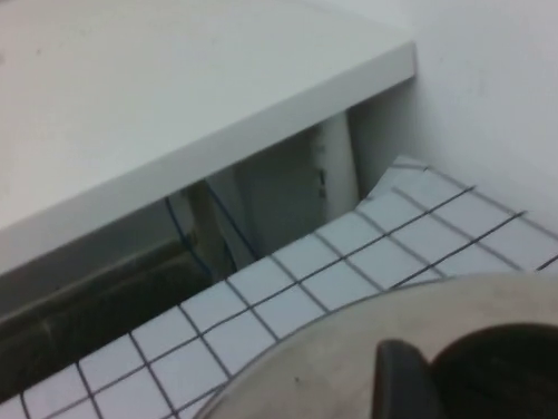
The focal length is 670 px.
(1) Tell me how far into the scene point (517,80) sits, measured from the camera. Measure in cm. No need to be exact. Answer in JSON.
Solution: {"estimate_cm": 46}
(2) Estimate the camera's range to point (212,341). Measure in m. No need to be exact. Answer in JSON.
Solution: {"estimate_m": 0.40}
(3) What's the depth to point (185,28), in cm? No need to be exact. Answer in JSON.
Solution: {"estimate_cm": 69}
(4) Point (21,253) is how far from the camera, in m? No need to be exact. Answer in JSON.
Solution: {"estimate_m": 0.48}
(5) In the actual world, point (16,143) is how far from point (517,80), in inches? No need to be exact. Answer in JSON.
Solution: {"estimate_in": 15}
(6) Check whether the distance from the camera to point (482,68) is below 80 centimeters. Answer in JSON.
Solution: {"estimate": true}
